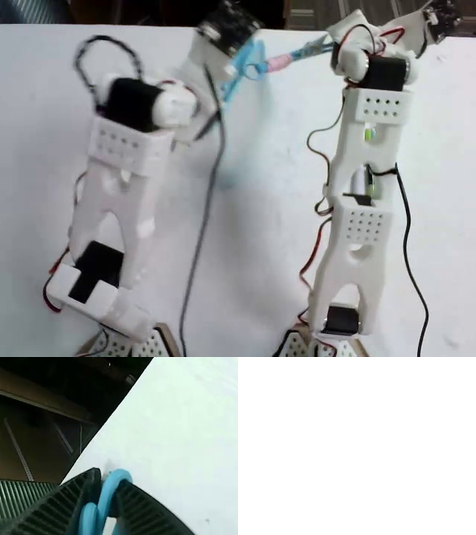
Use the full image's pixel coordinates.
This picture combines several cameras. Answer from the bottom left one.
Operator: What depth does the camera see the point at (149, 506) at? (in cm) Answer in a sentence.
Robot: Along the camera's viewing axis, the point at (149, 506) is 11.1cm out.
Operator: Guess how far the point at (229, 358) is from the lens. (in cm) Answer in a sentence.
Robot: In camera coordinates, the point at (229, 358) has a depth of 30.9cm.
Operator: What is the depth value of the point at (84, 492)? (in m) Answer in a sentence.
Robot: In camera coordinates, the point at (84, 492) has a depth of 0.118m.
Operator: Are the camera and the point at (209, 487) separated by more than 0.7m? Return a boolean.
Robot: False
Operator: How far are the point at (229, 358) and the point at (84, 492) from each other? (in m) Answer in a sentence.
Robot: The direct distance between the point at (229, 358) and the point at (84, 492) works out to 0.259m.
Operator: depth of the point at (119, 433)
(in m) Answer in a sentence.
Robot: The range from the camera to the point at (119, 433) is 0.388m.
